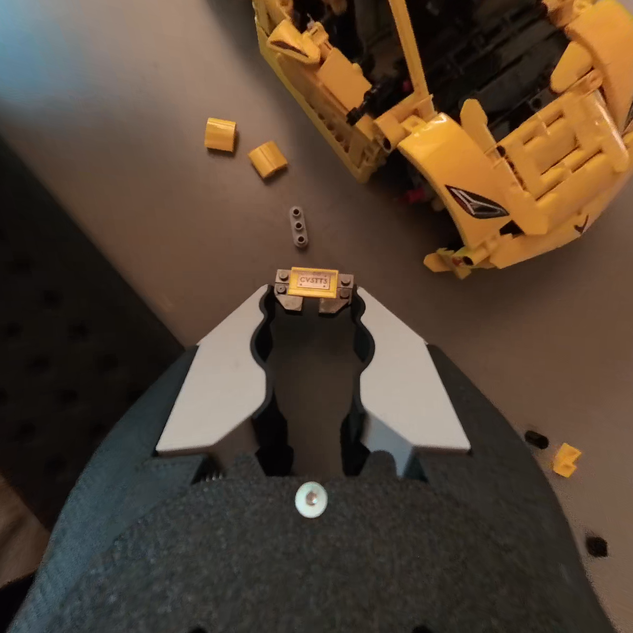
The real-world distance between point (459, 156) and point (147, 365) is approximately 0.17 meters.
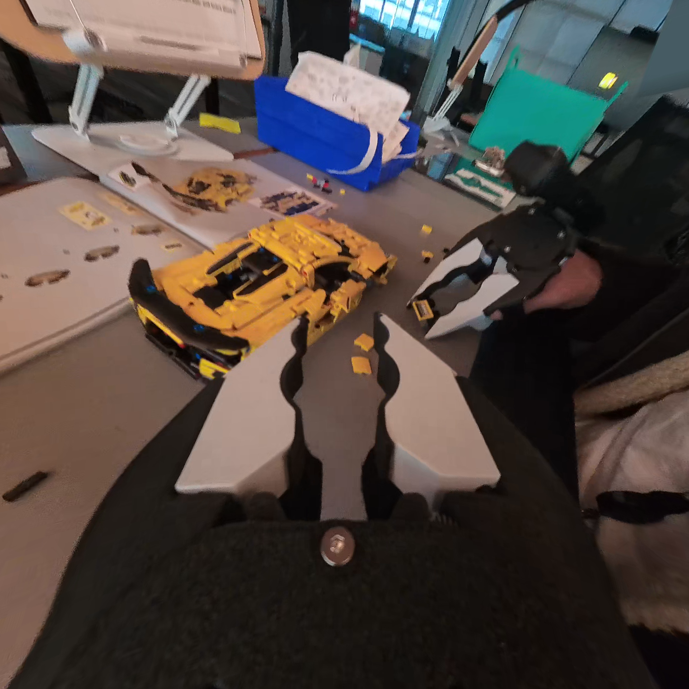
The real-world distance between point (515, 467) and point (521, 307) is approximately 0.36 meters.
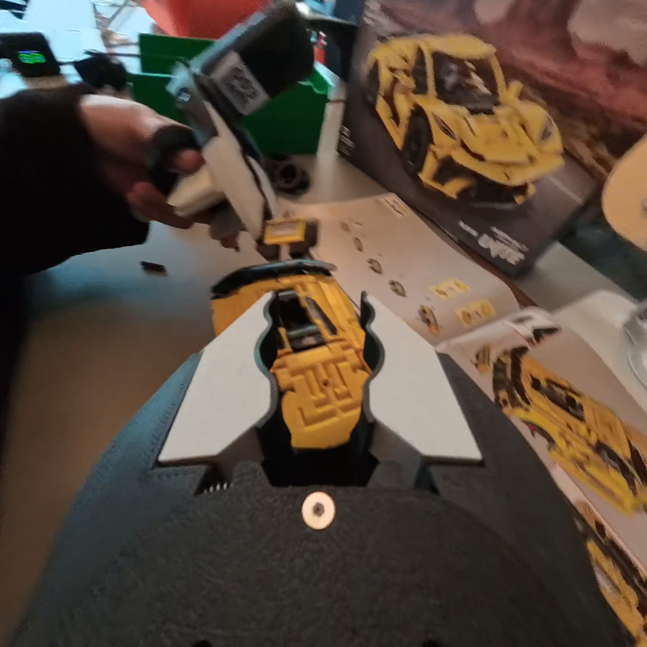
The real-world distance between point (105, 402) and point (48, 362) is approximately 0.07 meters.
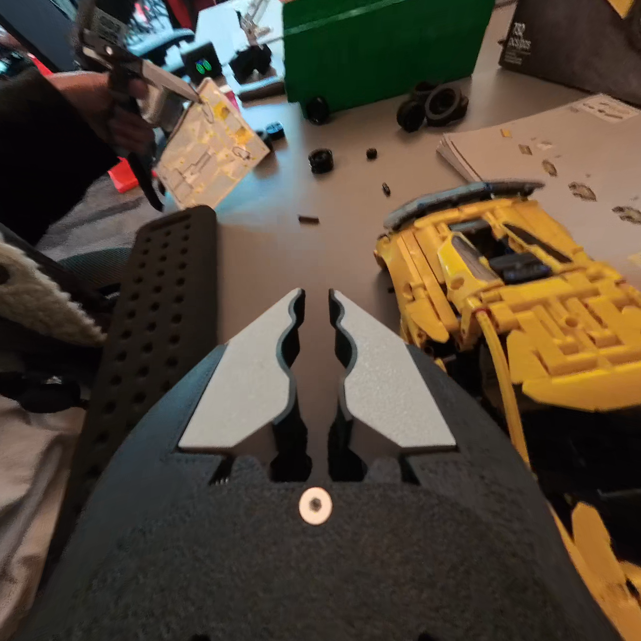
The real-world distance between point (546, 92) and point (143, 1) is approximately 5.29 meters.
